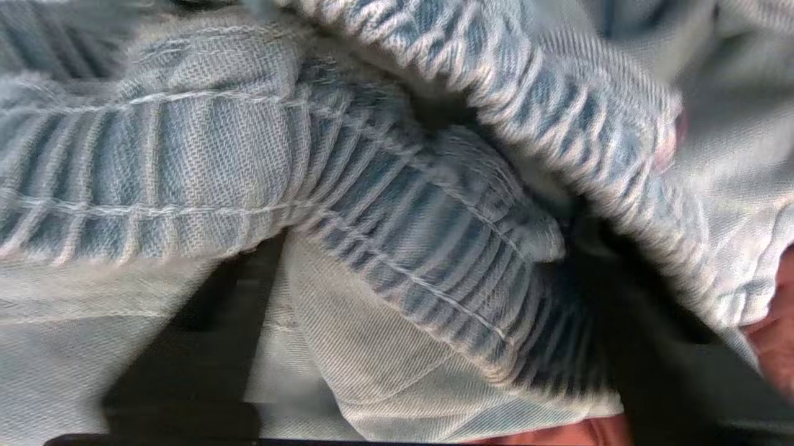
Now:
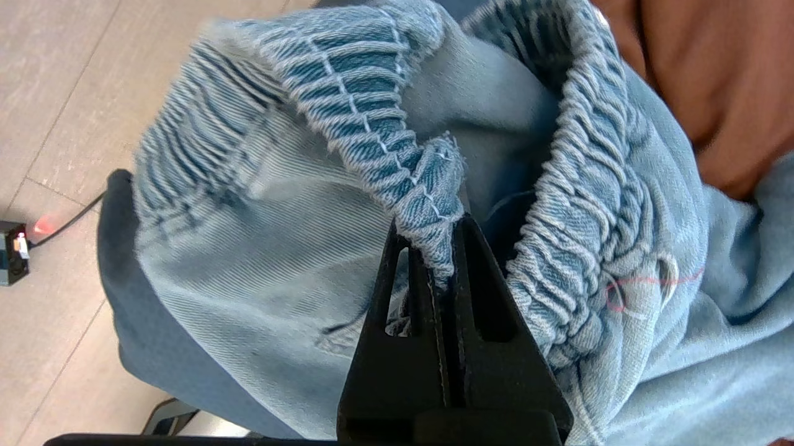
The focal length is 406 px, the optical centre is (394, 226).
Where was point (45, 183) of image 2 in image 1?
out of view
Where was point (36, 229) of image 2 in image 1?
out of view
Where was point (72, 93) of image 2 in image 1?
out of view
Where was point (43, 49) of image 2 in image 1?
out of view
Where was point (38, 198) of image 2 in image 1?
out of view
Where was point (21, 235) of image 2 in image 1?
out of view
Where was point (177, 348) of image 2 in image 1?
out of view
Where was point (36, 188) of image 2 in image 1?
out of view
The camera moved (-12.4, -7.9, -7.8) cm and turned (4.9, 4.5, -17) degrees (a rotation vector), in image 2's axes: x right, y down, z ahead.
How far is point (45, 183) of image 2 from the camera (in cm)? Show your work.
Match in image 1: out of view, so can't triangulate
Estimated depth ≈ 77.5 cm
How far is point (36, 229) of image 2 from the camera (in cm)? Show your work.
Match in image 1: out of view, so can't triangulate
Estimated depth ≈ 78.5 cm
